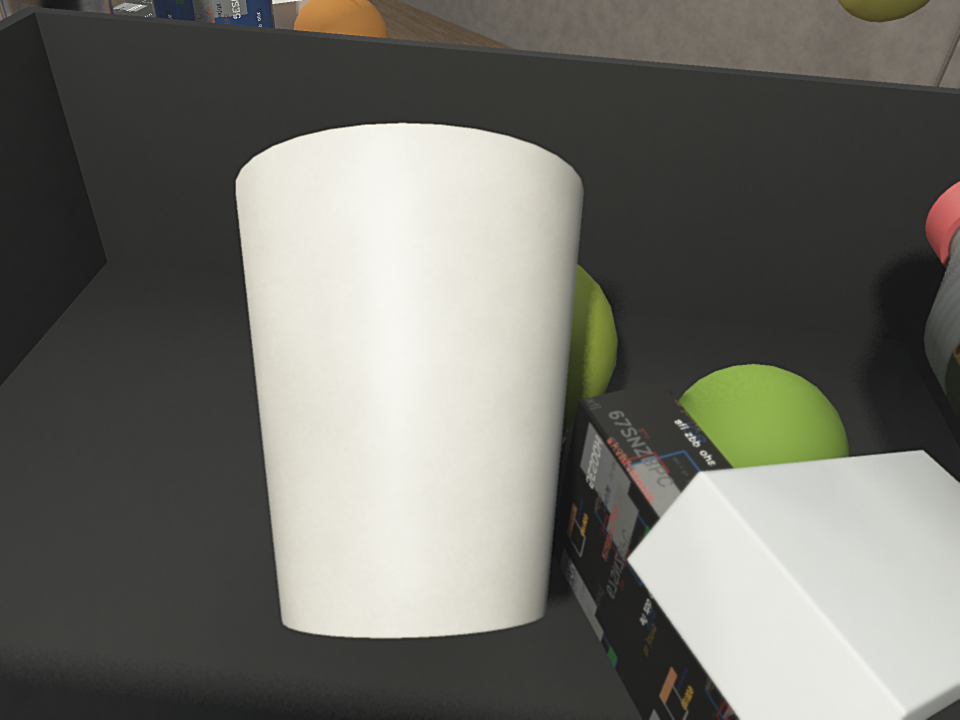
(1) Work out how far the cup at pixel 410,372 is from the spot at pixel 494,228.
Solution: 1.4 inches.
(2) Work out how far the spot at pixel 721,6 is from the spot at pixel 364,24.
Solution: 100.9 inches.
(3) Work out how far the spot at pixel 267,556 is from the spot at pixel 554,190.
Solution: 6.1 inches.
(4) Work out how far the spot at pixel 127,650 is from the spot at pixel 273,275.
Solution: 5.2 inches.
(5) distance from camera to the spot at pixel 494,228?
Solution: 6.6 inches.
